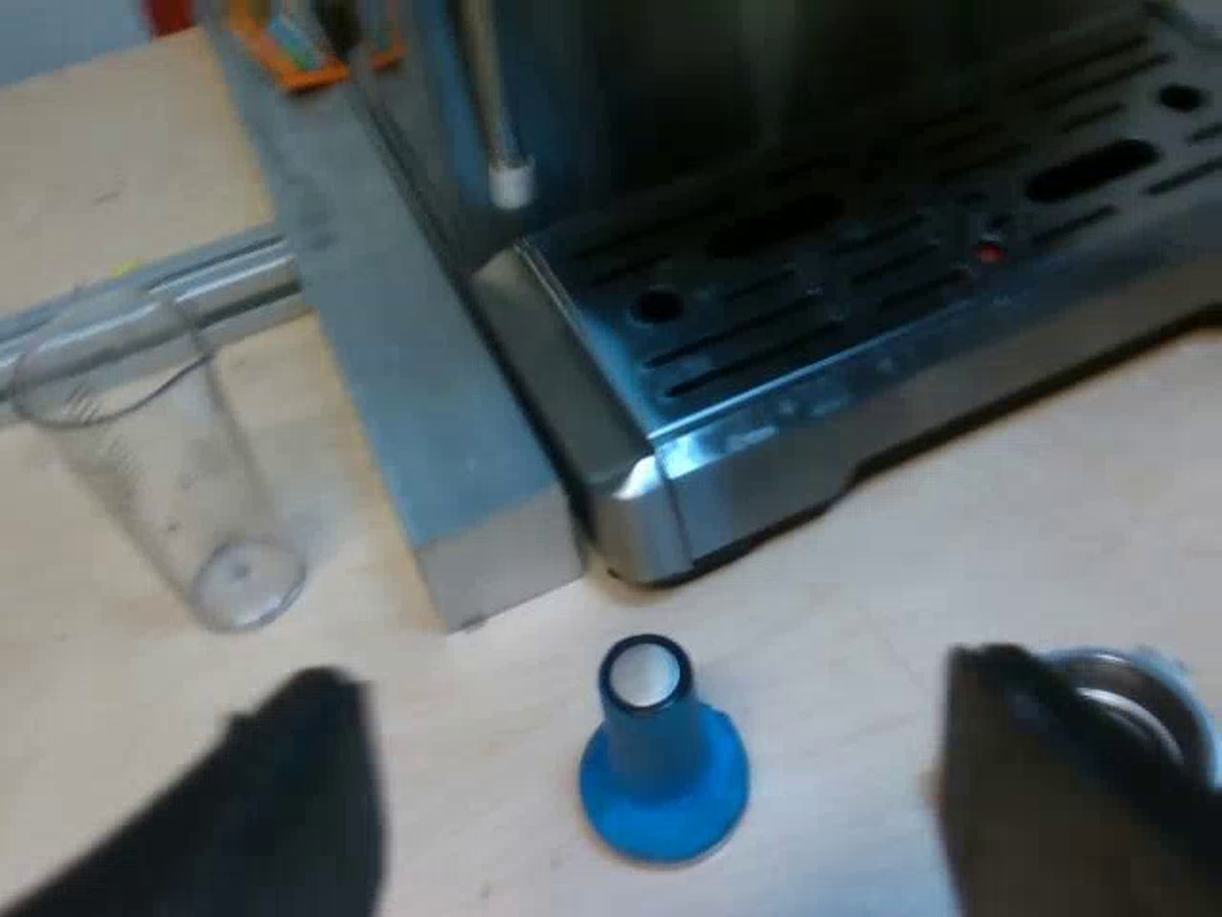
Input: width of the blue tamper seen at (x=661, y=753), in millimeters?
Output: That'd be about 47 mm.
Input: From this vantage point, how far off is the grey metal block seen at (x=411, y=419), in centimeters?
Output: The grey metal block seen at (x=411, y=419) sits about 38.8 cm away.
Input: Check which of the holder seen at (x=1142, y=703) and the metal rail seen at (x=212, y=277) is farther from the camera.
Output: The metal rail is more distant.
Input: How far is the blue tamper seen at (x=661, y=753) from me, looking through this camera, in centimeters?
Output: Roughly 30.4 cm from the viewpoint.
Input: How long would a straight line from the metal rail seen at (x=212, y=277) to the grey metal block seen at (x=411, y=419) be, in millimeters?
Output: Somewhere around 154 mm.
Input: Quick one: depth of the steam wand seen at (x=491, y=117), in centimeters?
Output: I'd estimate 38.9 cm.
